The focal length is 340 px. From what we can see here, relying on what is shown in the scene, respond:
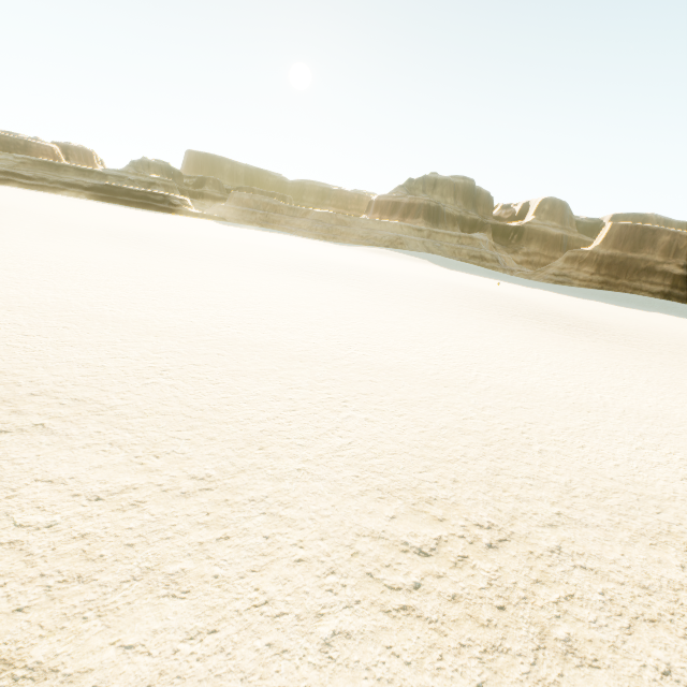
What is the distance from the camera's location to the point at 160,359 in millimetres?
7426

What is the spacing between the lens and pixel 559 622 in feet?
11.0

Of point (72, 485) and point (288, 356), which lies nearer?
point (72, 485)

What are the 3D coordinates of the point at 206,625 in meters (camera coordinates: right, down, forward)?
(-1.13, 2.32, 2.83)

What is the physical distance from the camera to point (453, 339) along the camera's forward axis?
13594mm

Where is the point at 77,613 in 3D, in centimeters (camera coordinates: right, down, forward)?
(-213, 216, 275)

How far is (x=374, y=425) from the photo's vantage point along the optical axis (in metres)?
6.30

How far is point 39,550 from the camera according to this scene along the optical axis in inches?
125

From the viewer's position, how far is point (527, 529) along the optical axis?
176 inches

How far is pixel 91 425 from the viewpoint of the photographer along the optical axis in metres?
4.96

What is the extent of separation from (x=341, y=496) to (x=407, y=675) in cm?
193

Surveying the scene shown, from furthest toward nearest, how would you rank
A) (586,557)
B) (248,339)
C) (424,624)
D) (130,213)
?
(130,213) → (248,339) → (586,557) → (424,624)

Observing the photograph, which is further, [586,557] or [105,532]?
[586,557]

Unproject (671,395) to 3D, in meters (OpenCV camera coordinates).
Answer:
(10.88, 1.73, 11.40)

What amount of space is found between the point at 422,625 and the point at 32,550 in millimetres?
3637

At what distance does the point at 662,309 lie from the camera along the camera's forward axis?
5591 cm

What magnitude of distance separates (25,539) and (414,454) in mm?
4825

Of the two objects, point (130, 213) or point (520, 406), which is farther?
point (130, 213)

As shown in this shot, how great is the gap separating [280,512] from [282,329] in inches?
296

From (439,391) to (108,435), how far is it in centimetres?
666

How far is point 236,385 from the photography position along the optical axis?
6859 millimetres

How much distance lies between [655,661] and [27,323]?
11.8 meters

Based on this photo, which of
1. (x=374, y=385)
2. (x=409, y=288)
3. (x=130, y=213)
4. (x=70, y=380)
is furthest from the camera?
(x=130, y=213)
